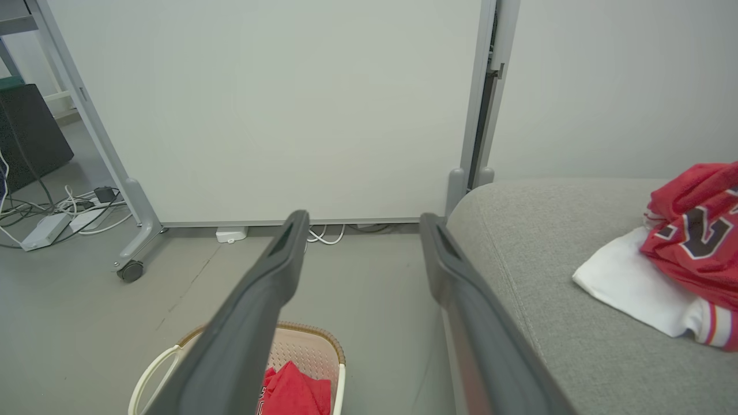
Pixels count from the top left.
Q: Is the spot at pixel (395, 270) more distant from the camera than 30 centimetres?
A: yes
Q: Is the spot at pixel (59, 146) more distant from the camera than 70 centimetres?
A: yes
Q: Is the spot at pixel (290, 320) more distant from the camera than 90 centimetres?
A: no
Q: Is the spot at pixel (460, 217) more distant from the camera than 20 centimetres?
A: yes
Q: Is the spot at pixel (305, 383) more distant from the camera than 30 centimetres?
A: yes
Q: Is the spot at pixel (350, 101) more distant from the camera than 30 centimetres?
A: yes
